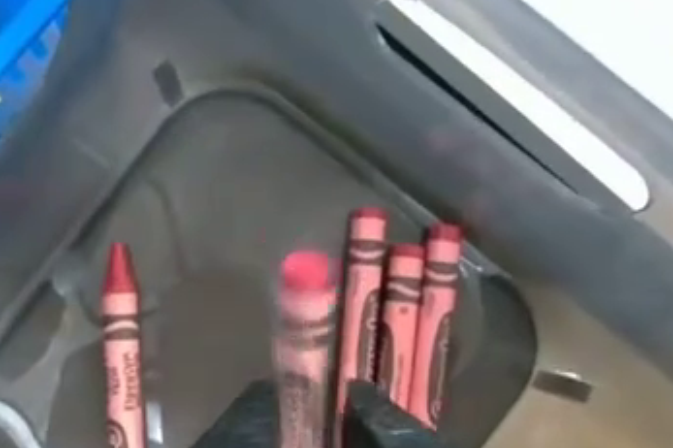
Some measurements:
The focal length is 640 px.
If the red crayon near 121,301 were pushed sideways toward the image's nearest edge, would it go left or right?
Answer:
Left
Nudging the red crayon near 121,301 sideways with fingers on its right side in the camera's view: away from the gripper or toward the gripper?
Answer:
Away from the gripper
